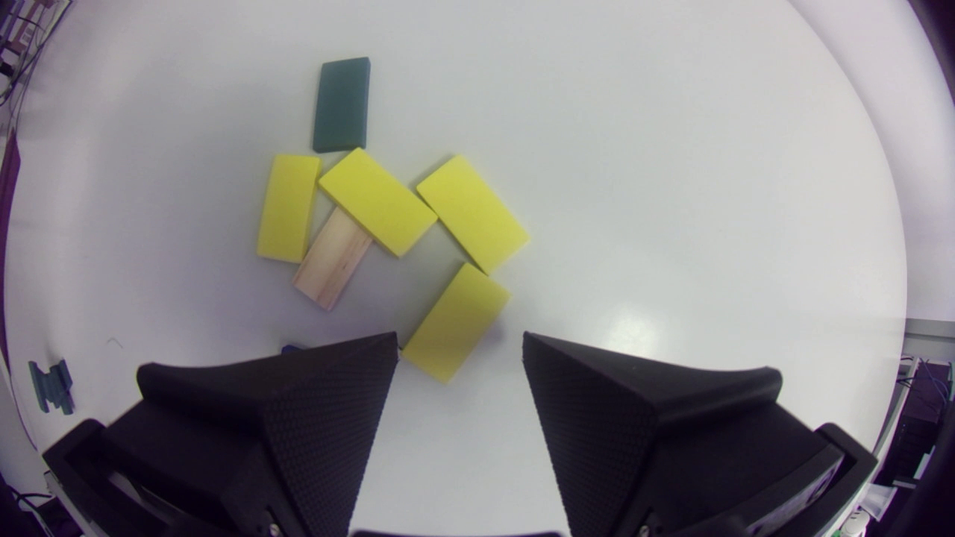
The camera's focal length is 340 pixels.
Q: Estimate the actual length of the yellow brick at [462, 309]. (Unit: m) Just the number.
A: 0.042
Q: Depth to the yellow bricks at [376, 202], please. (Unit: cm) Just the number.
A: 11.8
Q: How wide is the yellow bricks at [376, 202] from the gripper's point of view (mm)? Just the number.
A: 21
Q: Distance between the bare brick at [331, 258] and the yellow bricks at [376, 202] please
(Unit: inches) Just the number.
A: 1.1
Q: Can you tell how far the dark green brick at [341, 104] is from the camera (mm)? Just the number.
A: 121
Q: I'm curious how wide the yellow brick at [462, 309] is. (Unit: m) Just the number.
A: 0.021
